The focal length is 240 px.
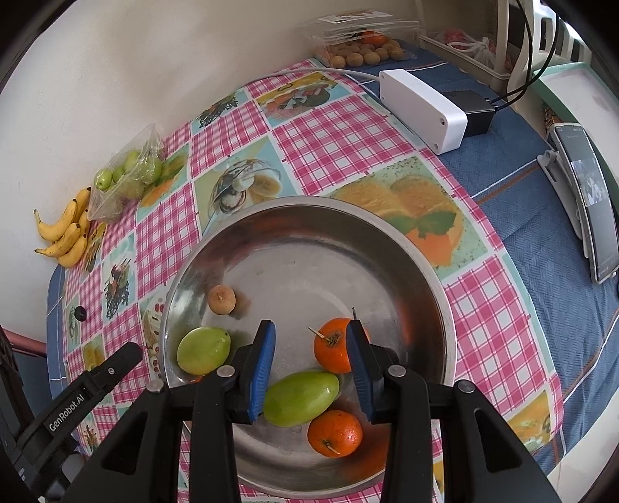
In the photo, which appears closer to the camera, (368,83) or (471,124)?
(471,124)

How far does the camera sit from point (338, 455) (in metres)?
0.119

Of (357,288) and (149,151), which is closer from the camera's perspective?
(357,288)

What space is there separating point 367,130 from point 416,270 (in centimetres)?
17.1

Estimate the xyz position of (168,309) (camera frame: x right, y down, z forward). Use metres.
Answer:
(-0.126, 0.039, 0.186)

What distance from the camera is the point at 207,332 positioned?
0.565 ft

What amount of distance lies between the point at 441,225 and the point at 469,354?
0.343ft

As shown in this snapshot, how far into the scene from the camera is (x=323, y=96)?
25.6 centimetres

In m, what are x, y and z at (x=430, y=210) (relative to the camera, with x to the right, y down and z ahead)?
(0.103, -0.047, 0.178)

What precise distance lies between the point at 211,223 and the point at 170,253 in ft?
0.226

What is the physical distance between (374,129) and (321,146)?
63 millimetres

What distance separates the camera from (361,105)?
23.7 centimetres

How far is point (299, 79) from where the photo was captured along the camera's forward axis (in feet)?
0.970

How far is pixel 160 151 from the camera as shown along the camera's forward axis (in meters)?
0.307

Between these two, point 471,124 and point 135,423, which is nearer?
point 135,423

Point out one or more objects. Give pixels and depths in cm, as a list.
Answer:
- stemmed orange tangerine (333, 350): 13.8 cm
- small round brown fruit (221, 299): 18.6 cm
- oblong green fruit (301, 397): 13.5 cm
- round steel bowl (426, 263): 13.6 cm
- white plastic box (424, 110): 17.1 cm

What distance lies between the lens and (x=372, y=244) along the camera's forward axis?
165mm

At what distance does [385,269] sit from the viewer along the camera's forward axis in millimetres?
166
